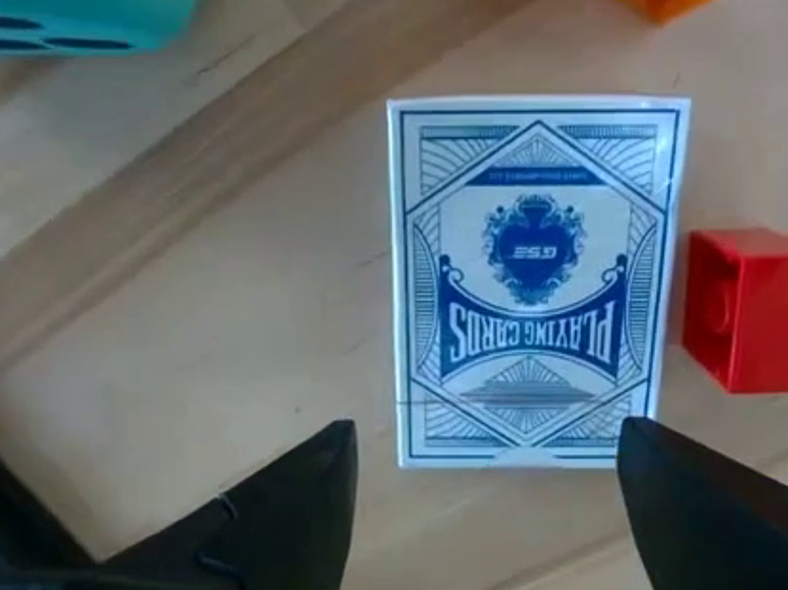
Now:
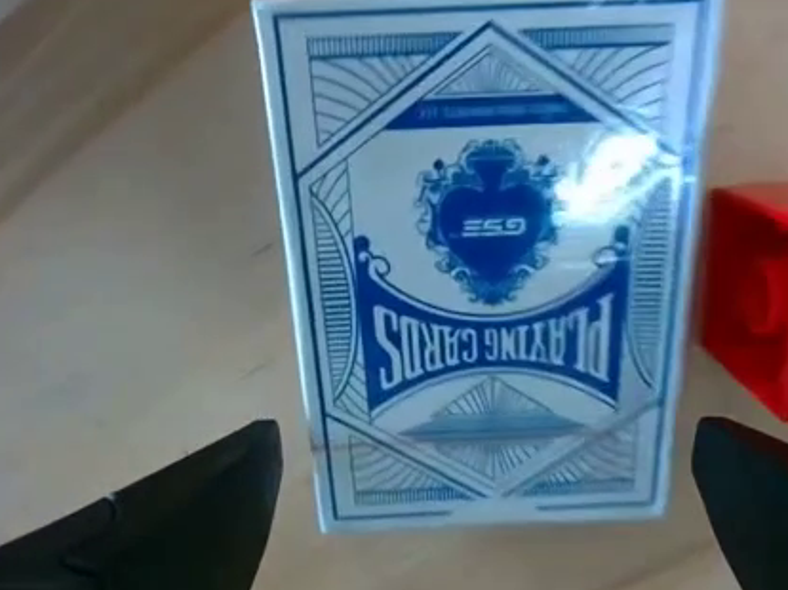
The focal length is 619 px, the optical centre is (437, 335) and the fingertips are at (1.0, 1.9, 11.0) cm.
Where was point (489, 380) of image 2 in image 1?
[526, 358]
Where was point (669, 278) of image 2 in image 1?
[654, 292]
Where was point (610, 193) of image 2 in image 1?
[614, 232]
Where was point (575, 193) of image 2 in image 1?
[591, 231]
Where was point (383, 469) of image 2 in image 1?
[447, 420]
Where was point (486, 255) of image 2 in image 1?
[528, 271]
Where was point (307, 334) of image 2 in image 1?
[403, 320]
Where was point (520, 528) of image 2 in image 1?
[543, 472]
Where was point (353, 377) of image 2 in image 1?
[431, 352]
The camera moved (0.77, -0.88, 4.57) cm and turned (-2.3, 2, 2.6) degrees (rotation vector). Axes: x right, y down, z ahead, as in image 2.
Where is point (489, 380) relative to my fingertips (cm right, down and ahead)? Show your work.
Same point in image 1: (526, 358)
Lens distortion: small
Corrected for the turn = (526, 358) rotated by (2.3, -2, -2.6) degrees = (504, 330)
Parallax in y = 330 - 380 = -50 px
Pixels from centre = 330 - 335 = -5 px
Depth = (focal length · move down - pixels from centre · move ahead) / parallax = (619 · (-0.88) - (-5) · 4.57) / (-50) = (-544.72 - (-22.85)) / (-50) = -521.87 / (-50) = 10.4 cm
Right of the camera = (x - centre x) · depth / focal length = (489 - 437) · 10.4 / 619 = 0.9 cm
Down from the camera = (y - centre y) · depth / focal length = (380 - 335) · 10.4 / 619 = 0.8 cm
From the fingertips = (right, down, depth) - fingertips = (0.9, 0.8, 10.4) - (1.0, 1.9, 11.0) = (-0.1, -1.1, -0.6) cm
Is that point where the fingertips would close? maybe
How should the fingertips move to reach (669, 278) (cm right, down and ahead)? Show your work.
Same point in image 1: (654, 292)
Lens distortion: small
Corrected for the turn = (654, 292) rotated by (2.3, -2, -2.6) degrees = (628, 258)
Parallax in x = 628 - 669 = -41 px
Pixels from centre = 628 - 437 = 191 px
Depth = (focal length · move right - pixels from centre · move ahead) / parallax = (619 · 0.77 - 191 · 4.57) / (-41) = (476.63 - 872.87) / (-41) = -396.24 / (-41) = 9.7 cm
Right of the camera = (x - centre x) · depth / focal length = (669 - 437) · 9.7 / 619 = 3.6 cm
Down from the camera = (y - centre y) · depth / focal length = (278 - 335) · 9.7 / 619 = -0.9 cm
From the fingertips = (right, down, depth) - fingertips = (3.6, -0.9, 9.7) - (1.0, 1.9, 11.0) = (2.6, -2.8, -1.3) cm
Is that point where the fingertips would close? no
